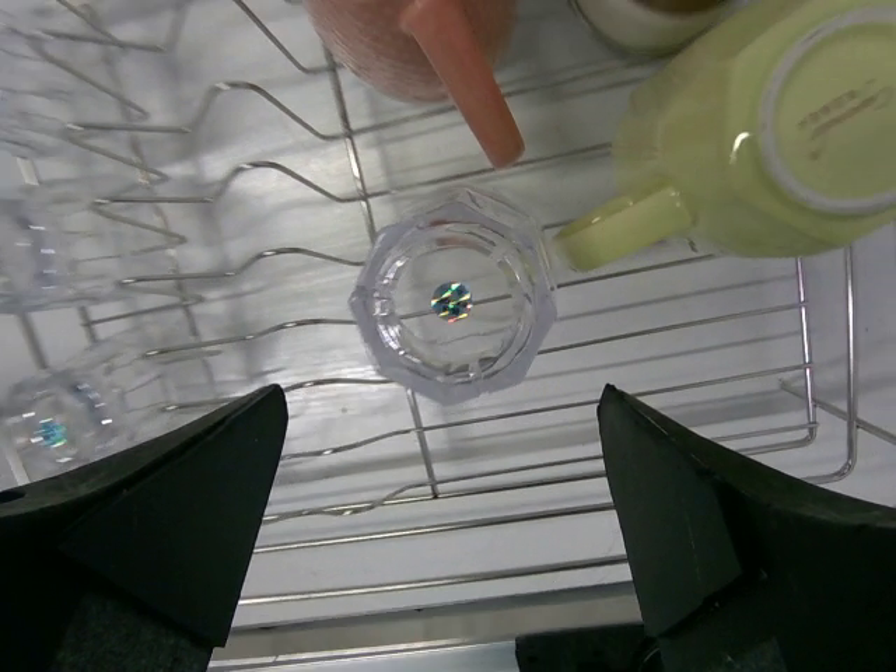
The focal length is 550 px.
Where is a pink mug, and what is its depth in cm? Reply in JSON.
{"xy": [384, 45], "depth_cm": 17.7}
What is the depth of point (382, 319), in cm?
18.2
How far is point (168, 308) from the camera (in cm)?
31.5
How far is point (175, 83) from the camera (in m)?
0.28
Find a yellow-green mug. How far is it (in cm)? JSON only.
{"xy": [753, 150], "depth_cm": 14.0}
